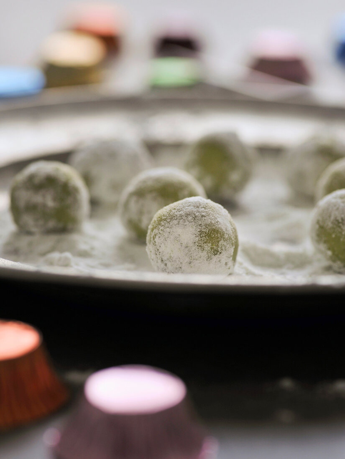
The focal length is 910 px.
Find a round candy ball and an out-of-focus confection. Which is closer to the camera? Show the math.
Round candy ball: at (193, 238), depth ~ 24.4 cm
Out-of-focus confection: at (153, 196), depth ~ 27.7 cm
Depths: 24.4 < 27.7
Closer to the camera: round candy ball
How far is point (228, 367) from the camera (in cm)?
22.0
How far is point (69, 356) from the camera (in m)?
0.22
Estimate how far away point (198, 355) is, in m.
0.22
